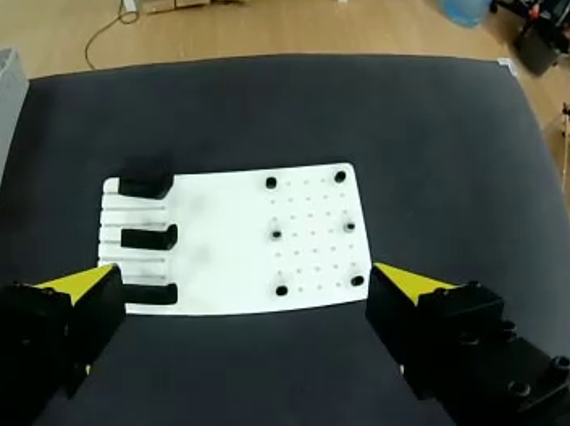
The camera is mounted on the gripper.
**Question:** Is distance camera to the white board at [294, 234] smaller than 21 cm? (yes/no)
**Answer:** no

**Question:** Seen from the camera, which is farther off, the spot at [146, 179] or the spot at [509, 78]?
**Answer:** the spot at [509, 78]

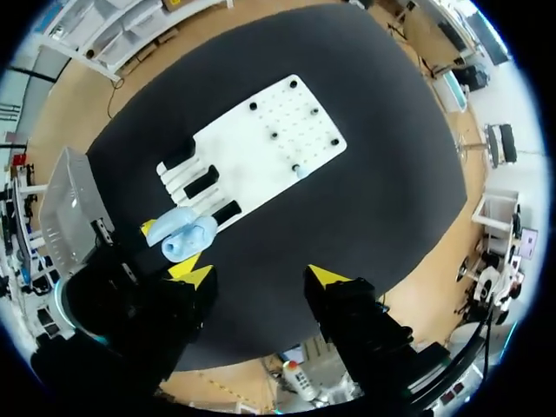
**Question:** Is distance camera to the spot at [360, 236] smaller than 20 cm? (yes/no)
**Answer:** no

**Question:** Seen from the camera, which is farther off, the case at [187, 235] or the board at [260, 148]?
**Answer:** the board

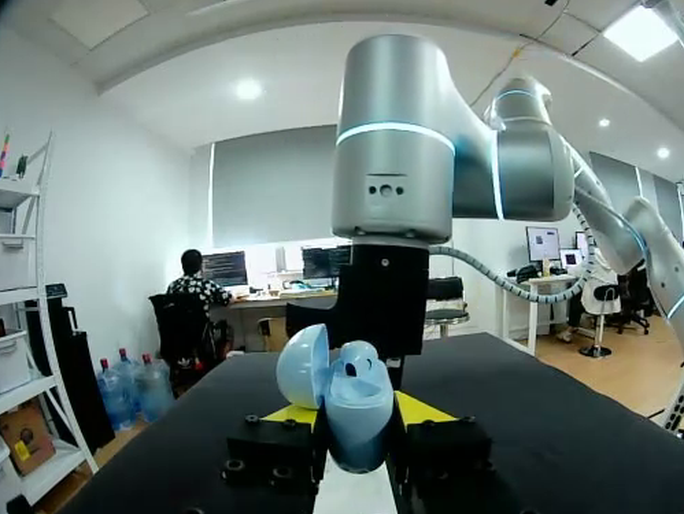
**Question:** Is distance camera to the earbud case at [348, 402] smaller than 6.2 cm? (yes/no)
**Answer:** no

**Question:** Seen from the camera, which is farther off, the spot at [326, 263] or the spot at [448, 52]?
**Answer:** the spot at [326, 263]

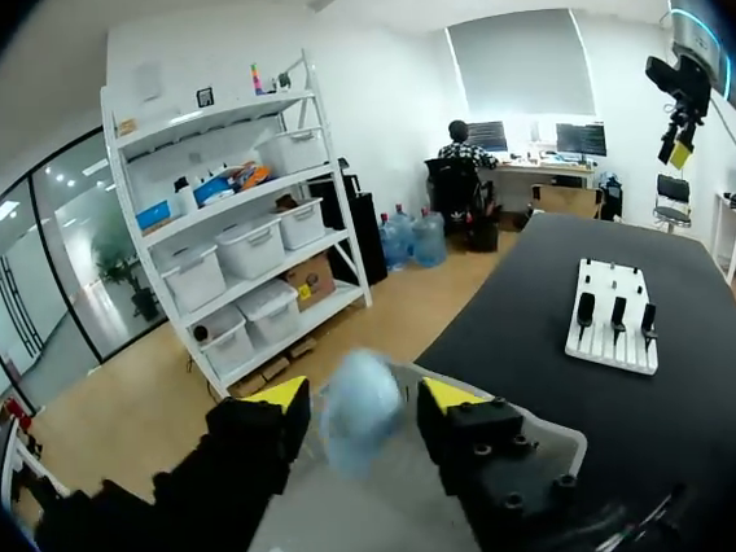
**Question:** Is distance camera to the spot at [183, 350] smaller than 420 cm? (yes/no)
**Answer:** yes

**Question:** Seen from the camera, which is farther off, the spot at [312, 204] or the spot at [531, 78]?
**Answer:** the spot at [531, 78]

